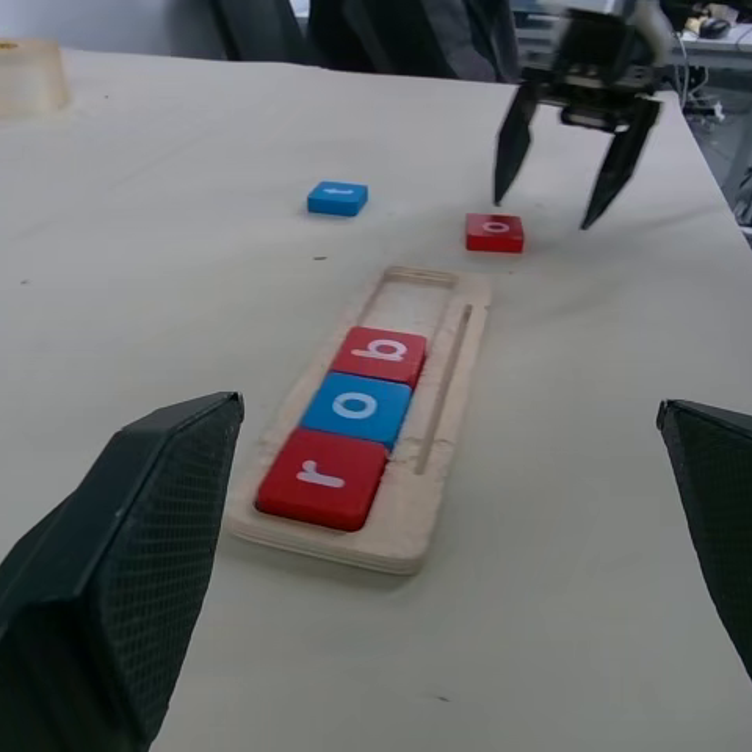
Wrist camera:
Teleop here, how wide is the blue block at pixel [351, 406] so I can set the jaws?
2.9 centimetres
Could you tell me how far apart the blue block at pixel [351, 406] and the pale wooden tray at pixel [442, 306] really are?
8.7 centimetres
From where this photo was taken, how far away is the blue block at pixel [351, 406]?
19.7 centimetres
